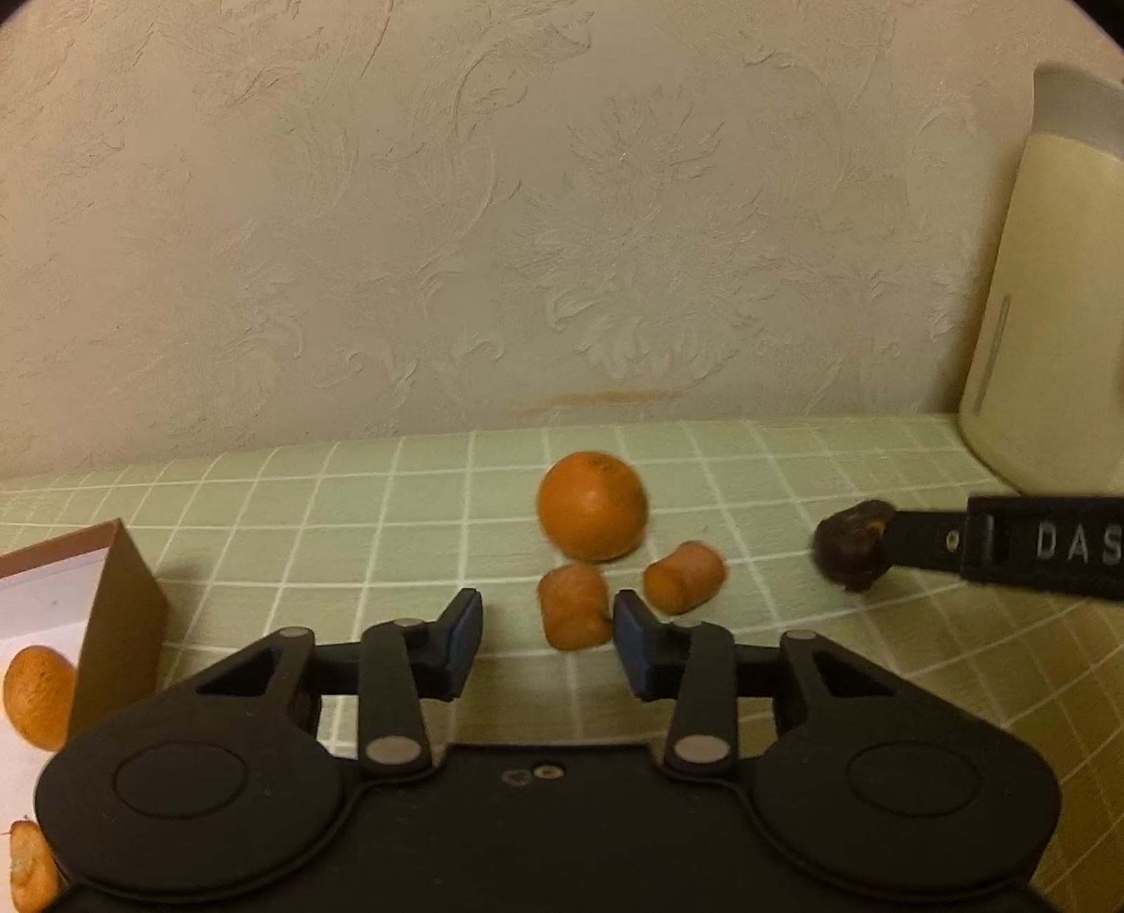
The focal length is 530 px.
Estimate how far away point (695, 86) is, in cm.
20.2
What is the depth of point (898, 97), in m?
0.194
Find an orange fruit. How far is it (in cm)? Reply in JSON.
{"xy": [591, 505], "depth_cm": 18.1}
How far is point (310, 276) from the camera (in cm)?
24.3
